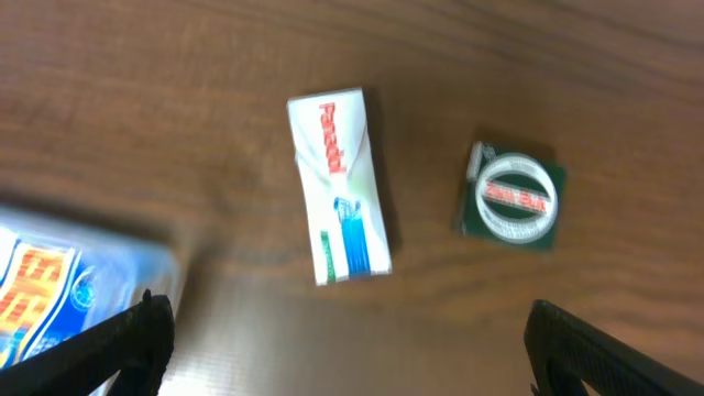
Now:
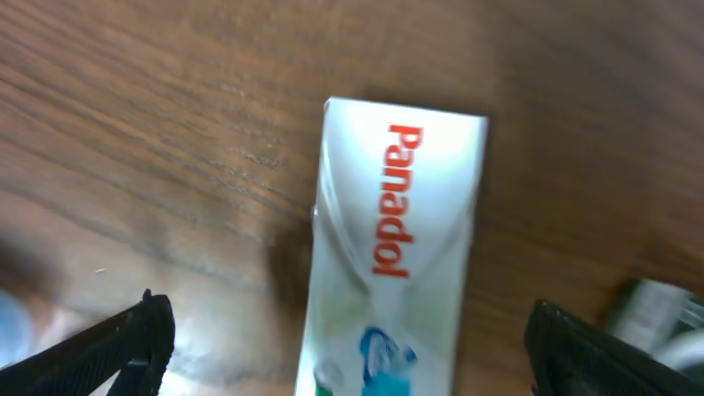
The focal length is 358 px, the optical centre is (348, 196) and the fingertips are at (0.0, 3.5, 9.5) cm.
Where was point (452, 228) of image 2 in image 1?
[360, 142]
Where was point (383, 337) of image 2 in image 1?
[343, 200]
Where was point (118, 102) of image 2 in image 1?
[181, 138]
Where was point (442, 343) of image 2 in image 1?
[372, 196]
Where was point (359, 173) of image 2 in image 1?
[311, 130]
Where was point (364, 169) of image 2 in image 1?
[313, 128]
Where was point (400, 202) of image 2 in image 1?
[333, 138]
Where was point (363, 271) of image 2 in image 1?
[325, 174]
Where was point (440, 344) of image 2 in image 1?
[371, 196]
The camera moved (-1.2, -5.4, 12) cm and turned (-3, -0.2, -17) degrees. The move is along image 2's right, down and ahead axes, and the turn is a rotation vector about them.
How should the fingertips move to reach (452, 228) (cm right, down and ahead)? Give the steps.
Match in image 1: (360, 142)
Lens distortion: small
Without the rotation = (360, 142) rotated by (3, 0.2, 17) degrees = (380, 129)
Parallax in y = 129 - 228 = -99 px
Pixels from centre = 129 - 196 = -67 px
Depth = (focal length * move down - pixels from centre * move ahead) / parallax = (358 * (-5.4) - (-67) * 12) / (-99) = (-1933.2 - (-804)) / (-99) = -1129.2 / (-99) = 11.4 cm
Right of the camera = (x - centre x) * depth / focal length = (452 - 348) * 11.4 / 358 = 3.3 cm
Down from the camera = (y - centre y) * depth / focal length = (228 - 196) * 11.4 / 358 = 1.0 cm
From the fingertips = (right, down, depth) - fingertips = (3.3, 1.0, 11.4) - (0.0, 3.5, 9.5) = (3.3, -2.5, 1.9) cm
Would closing now pinch that exact spot? no
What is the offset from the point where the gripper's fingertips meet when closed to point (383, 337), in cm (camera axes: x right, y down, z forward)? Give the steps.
Match in image 1: (343, 200)
Lens distortion: small
Without the rotation = (343, 200) rotated by (3, 0.2, 17) degrees = (346, 180)
Parallax in y = 180 - 337 = -157 px
Pixels from centre = 180 - 196 = -16 px
Depth = (focal length * move down - pixels from centre * move ahead) / parallax = (358 * (-5.4) - (-16) * 12) / (-157) = (-1933.2 - (-192)) / (-157) = -1741.2 / (-157) = 11.1 cm
Right of the camera = (x - centre x) * depth / focal length = (383 - 348) * 11.1 / 358 = 1.1 cm
Down from the camera = (y - centre y) * depth / focal length = (337 - 196) * 11.1 / 358 = 4.4 cm
From the fingertips = (right, down, depth) - fingertips = (1.1, 4.4, 11.1) - (0.0, 3.5, 9.5) = (1.1, 0.9, 1.6) cm
Would closing now pinch that exact spot? maybe
